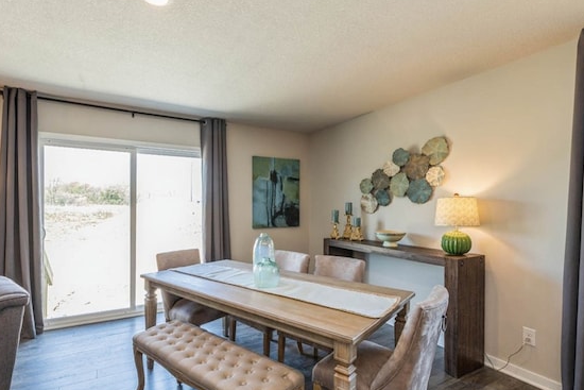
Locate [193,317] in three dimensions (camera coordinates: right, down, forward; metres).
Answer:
(-0.79, 0.98, 2.42)

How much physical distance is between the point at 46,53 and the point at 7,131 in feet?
3.81

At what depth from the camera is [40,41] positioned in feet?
6.74

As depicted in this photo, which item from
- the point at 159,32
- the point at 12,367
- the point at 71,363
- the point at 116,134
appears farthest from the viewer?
the point at 116,134

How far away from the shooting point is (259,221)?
4331 mm

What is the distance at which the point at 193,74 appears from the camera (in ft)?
8.69

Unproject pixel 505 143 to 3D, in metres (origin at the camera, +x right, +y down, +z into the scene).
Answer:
(1.69, -0.40, 2.57)

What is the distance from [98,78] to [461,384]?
150 inches

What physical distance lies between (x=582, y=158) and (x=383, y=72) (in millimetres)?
1461

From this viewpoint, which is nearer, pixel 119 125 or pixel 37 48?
pixel 37 48

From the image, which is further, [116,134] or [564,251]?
[116,134]

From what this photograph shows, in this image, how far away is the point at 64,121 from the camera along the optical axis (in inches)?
125

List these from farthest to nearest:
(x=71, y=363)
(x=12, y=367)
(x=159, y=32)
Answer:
1. (x=71, y=363)
2. (x=159, y=32)
3. (x=12, y=367)

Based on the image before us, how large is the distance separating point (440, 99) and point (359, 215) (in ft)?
5.04

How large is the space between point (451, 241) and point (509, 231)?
16.8 inches

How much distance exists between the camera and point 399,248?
3070mm

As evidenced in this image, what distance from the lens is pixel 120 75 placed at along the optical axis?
8.65ft

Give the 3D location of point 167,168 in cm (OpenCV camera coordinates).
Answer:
(-157, -33, 384)

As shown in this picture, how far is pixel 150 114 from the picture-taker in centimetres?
362

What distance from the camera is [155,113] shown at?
3.64 meters

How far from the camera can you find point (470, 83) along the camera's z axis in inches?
111

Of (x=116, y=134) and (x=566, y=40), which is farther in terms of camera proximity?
(x=116, y=134)

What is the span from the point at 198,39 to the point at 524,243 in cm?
279
